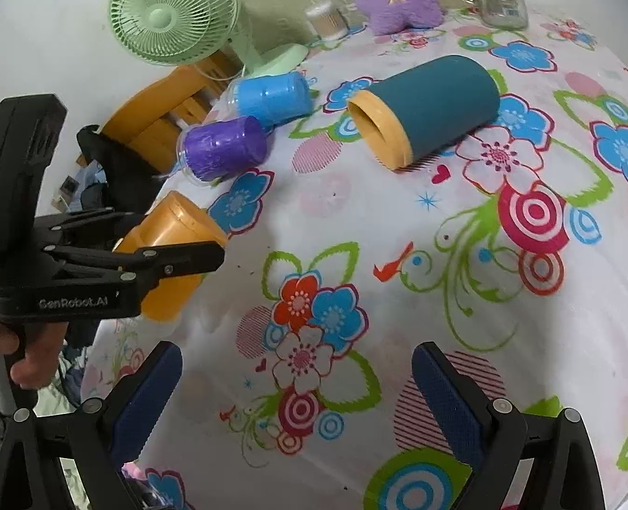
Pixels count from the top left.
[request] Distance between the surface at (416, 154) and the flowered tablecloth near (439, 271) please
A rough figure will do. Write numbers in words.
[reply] eighty millimetres
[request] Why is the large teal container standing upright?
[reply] It isn't; it's lying on its side.
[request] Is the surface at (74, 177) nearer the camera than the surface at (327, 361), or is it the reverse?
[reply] the surface at (327, 361)
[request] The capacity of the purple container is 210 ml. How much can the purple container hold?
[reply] The purple container can hold 210 ml.
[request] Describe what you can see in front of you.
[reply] You are looking at a table covered with a white cloth printed with colourful flowers, leaves and circles. Several cup-like containers lie on it, and a black gripper marked GenRobot is near an orange one on the left. A fan, a plush toy and other items are at the far end, with a wooden chair beside the table.
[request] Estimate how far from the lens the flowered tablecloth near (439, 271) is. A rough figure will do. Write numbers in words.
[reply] one hundred fifty-three millimetres
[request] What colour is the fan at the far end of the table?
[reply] The fan is pale green.
